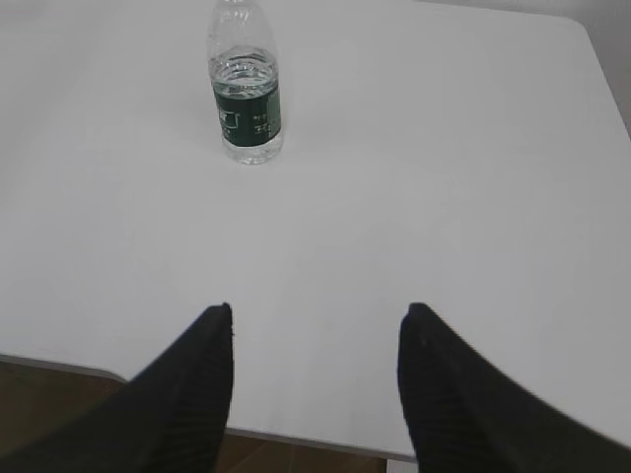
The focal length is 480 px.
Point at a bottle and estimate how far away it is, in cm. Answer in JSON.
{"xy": [245, 94], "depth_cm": 40.4}
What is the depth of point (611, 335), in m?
0.377
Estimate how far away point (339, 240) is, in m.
0.420
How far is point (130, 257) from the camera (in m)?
0.398
